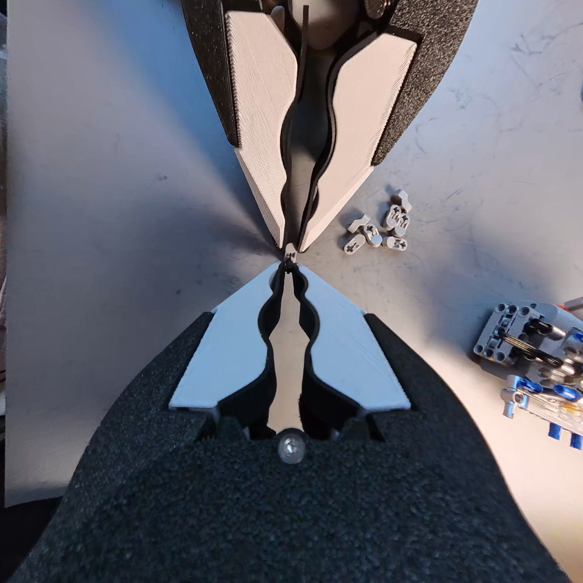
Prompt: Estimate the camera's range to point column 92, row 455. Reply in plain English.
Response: The estimated depth of point column 92, row 455 from the camera is 54 mm.

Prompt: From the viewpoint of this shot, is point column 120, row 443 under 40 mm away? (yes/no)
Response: No

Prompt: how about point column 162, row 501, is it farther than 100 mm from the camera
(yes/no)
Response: No

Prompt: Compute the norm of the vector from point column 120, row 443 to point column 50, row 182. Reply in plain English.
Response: From point column 120, row 443 to point column 50, row 182 it is 175 mm.

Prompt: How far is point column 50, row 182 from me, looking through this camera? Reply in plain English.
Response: In camera coordinates, point column 50, row 182 has a depth of 150 mm.

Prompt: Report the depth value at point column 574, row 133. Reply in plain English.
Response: Measured from the camera, point column 574, row 133 is 171 mm away.

